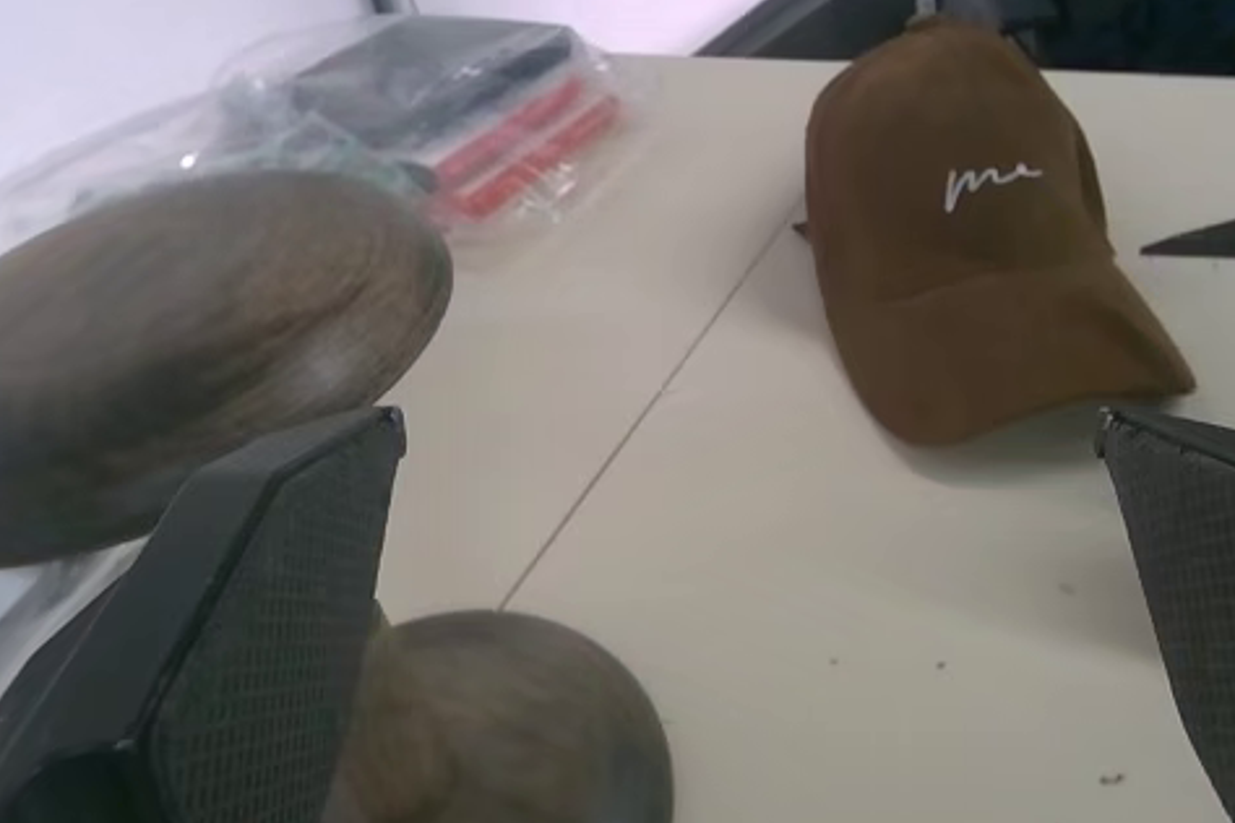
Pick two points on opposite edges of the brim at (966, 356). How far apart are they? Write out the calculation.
Real size: about 12.8 cm
Endpoints: (846, 368), (1168, 337)
Apparent size = sqrt((1168 - 846)^2 + (368 - 337)^2) = 323 px
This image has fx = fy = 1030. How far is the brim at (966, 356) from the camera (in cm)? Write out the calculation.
Distance from the camera = focal length * real size / apparent size = 1030 * 12.8 / 323 = 40.8 cm
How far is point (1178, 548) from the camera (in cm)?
8.8
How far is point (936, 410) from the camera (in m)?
0.404
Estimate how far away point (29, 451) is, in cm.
16.1
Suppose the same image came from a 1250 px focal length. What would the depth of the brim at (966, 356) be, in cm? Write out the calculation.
Distance from the camera = focal length * real size / apparent size = 1250 * 12.8 / 323 = 49.5 cm
